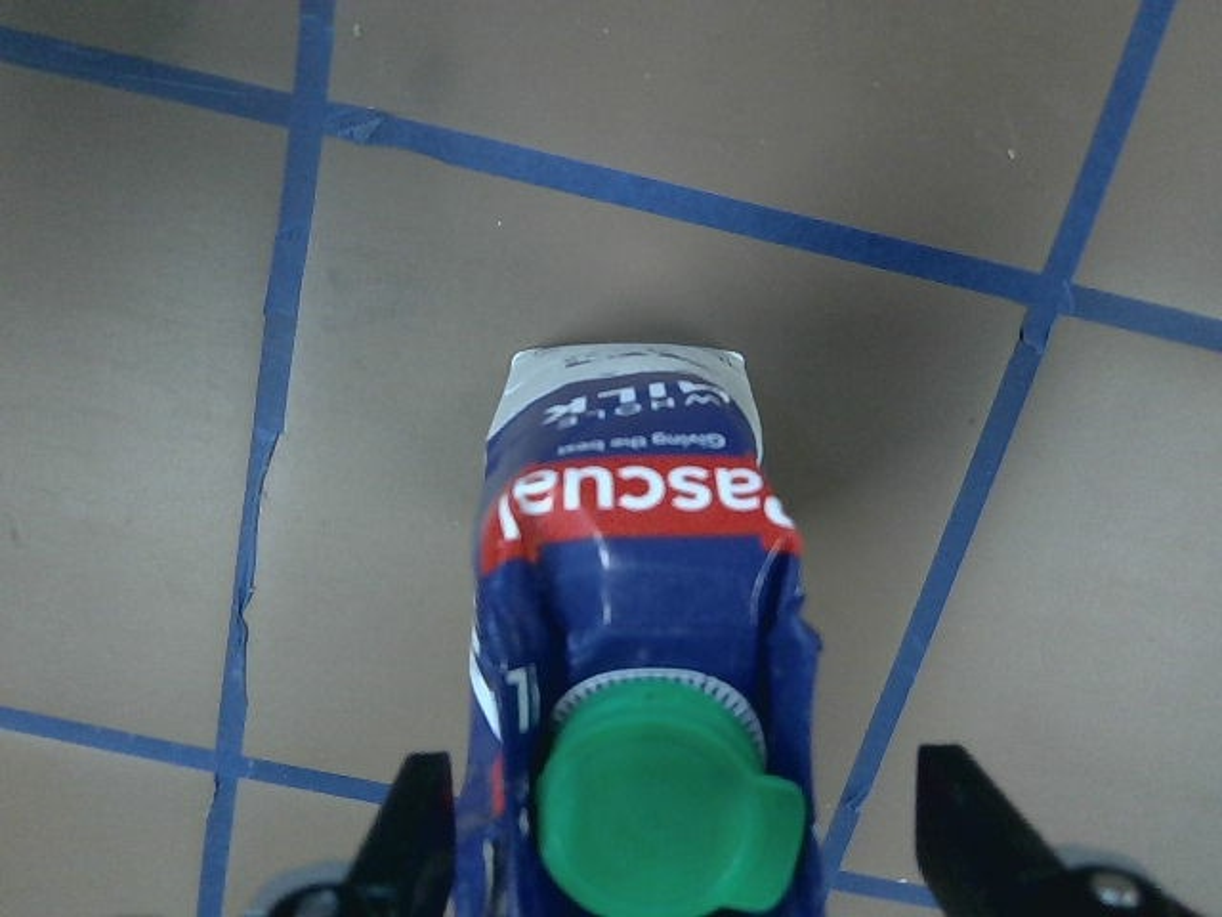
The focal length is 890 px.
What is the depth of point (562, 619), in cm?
12.4
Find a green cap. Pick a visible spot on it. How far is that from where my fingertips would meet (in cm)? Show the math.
Where the fingertips would meet: pixel (680, 778), depth ≈ 16.0 cm
Green cap: pixel (663, 816), depth ≈ 11.3 cm
Forward = object depth - fingertip depth = 11.3 - 16.0 = -4.7 cm
Right of the fingertips ≈ -0.6 cm
Down from the fingertips ≈ -1.2 cm
Straight-line distance = √(forward² + right² + down²) = √((-4.7)² + (-0.6)² + (-1.2)²) = 4.9 cm
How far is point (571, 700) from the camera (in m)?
0.121
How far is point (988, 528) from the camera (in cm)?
30.6
